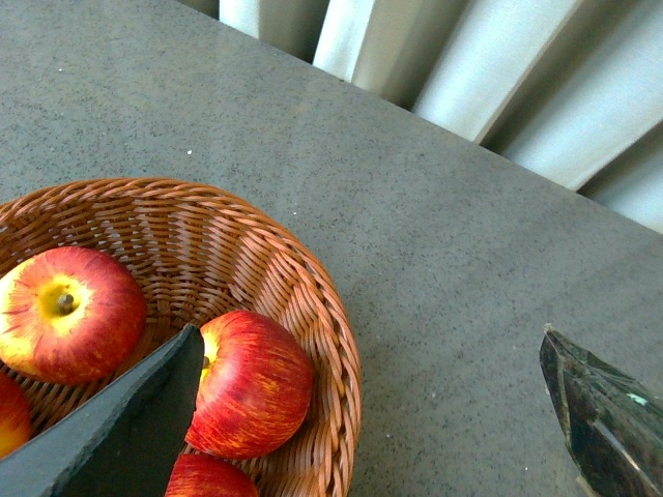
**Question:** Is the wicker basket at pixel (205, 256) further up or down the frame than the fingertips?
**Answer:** up

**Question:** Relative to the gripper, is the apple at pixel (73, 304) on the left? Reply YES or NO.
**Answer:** YES

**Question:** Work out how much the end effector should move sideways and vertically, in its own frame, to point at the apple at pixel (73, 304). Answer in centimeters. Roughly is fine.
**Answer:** 13 left, then 5 down

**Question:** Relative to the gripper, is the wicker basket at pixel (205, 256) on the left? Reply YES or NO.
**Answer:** YES

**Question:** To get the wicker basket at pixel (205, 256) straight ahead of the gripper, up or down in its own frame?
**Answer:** down

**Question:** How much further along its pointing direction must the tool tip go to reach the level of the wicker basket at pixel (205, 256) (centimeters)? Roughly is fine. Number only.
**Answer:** 16

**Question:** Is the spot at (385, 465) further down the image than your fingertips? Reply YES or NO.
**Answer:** YES

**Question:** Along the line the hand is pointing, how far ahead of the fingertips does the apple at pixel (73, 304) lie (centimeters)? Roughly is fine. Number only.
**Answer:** 8

